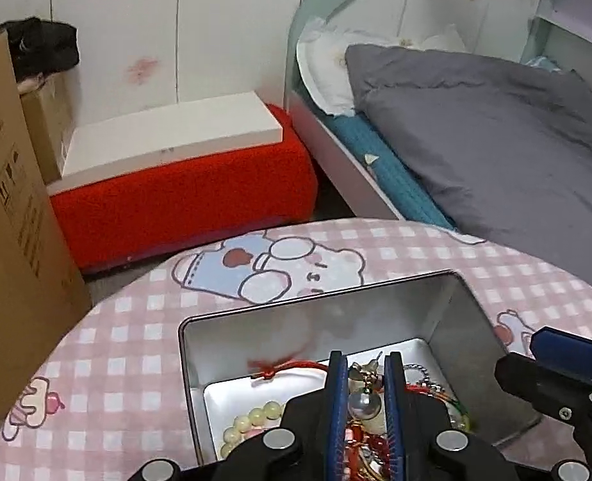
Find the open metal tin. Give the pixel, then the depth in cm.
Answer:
(466, 319), 19.1 cm

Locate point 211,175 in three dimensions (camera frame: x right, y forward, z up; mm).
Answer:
(-231, 1053, 175)

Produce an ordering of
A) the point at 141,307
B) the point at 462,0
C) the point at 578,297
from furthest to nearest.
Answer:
the point at 462,0
the point at 578,297
the point at 141,307

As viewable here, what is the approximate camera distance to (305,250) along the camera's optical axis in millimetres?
292

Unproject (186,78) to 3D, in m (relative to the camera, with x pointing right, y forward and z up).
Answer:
(-0.375, 1.194, 0.527)

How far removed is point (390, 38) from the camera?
51.26 inches

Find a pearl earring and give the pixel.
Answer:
(362, 401)

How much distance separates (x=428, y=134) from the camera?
0.887 meters

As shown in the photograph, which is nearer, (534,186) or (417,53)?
(534,186)

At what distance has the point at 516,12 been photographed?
4.418ft

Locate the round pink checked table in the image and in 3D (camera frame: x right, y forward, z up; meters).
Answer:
(120, 403), at (-0.106, 0.202, -0.091)

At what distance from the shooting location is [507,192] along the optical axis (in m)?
0.746

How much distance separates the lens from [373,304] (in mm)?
198

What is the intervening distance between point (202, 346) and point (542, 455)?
205mm

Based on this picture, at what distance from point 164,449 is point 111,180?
3.060 ft

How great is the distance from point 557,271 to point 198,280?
30.0cm

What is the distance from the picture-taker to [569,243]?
2.111 feet

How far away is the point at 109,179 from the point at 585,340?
1.070 m

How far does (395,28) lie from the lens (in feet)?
4.236

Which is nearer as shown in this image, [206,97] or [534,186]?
[534,186]
